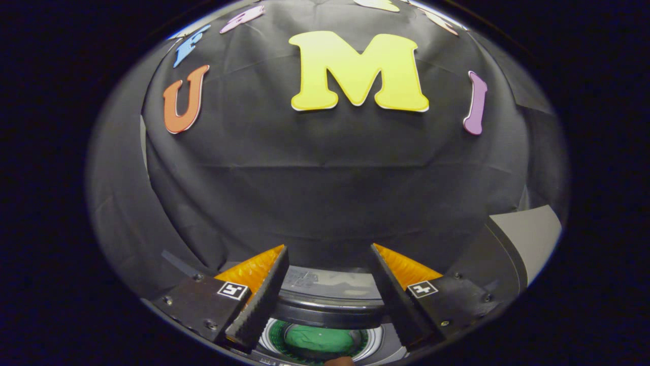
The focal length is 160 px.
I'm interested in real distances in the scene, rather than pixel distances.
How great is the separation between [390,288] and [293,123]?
44.0 cm

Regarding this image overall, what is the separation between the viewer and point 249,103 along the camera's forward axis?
379 millimetres

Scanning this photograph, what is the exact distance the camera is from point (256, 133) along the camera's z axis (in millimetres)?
422

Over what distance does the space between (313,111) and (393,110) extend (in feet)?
0.688

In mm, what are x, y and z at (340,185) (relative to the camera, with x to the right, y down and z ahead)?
(33, 2, 476)

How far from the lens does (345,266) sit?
648 millimetres

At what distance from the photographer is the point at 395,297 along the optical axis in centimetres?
6.9

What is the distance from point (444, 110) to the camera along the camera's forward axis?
0.339 meters

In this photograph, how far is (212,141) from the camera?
43.7cm

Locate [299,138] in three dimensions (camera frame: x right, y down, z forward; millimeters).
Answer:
(-82, -145, 421)

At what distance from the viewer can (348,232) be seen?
55.6 centimetres

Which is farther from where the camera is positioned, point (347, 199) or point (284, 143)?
point (347, 199)

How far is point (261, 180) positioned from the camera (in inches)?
19.30

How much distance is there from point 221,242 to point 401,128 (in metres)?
1.001

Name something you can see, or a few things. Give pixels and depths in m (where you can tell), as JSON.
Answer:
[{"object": "booth", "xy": [325, 193], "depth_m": 0.492}, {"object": "round top-loading washing machine", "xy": [330, 310]}]

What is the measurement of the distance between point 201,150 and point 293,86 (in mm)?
424

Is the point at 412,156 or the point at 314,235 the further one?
the point at 314,235

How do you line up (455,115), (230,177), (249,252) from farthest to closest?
(249,252) → (230,177) → (455,115)
